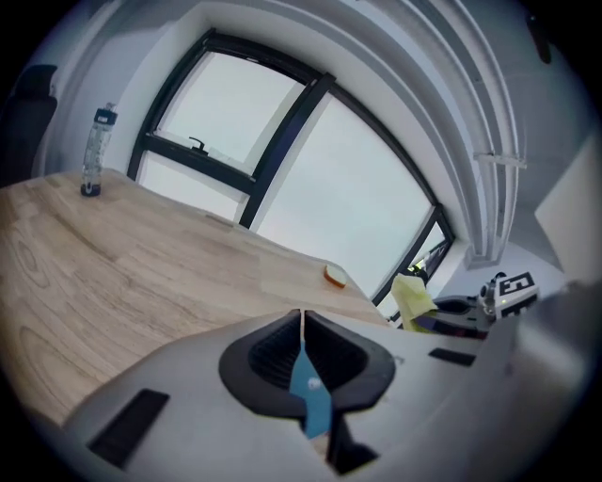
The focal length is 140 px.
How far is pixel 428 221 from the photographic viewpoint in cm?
130.4

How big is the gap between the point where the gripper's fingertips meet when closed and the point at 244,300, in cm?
20.6

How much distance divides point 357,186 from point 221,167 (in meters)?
0.973

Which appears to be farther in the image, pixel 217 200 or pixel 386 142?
pixel 386 142

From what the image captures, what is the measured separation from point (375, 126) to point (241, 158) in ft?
3.312

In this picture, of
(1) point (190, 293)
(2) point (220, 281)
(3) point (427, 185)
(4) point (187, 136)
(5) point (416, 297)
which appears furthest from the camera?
(3) point (427, 185)

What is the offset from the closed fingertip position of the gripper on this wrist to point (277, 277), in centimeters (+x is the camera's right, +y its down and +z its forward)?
(-7.3, 5.3, 29.4)

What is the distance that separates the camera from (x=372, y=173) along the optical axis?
3.324 ft

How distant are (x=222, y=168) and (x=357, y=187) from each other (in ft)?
3.179

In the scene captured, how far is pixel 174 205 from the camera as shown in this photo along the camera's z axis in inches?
16.73

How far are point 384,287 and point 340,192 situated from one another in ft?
4.214

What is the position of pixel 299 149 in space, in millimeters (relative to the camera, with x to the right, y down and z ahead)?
(-5, -610, 848)

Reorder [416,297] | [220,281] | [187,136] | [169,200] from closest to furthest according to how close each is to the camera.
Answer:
[416,297] → [220,281] → [169,200] → [187,136]

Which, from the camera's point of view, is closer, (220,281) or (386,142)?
(220,281)

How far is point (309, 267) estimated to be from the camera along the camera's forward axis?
22.85 inches

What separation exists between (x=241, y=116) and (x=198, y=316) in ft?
3.466

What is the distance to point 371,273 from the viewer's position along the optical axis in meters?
1.426

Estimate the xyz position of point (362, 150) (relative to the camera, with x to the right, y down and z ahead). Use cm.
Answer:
(47.5, -69.4, 92.6)

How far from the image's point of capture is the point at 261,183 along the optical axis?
2.616 feet

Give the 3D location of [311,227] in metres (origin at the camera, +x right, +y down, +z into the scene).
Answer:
(0.088, -0.104, 1.077)

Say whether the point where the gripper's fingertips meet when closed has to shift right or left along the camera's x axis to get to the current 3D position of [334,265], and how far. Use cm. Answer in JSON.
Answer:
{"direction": "right", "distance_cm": 18.2}

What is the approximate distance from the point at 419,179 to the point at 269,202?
1415 millimetres

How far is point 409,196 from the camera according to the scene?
1.176 metres

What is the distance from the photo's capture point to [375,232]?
1.229 metres

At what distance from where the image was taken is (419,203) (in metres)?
1.237

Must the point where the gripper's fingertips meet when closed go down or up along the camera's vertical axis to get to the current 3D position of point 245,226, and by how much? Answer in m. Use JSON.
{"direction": "up", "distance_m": 0.147}

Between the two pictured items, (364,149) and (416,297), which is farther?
(364,149)
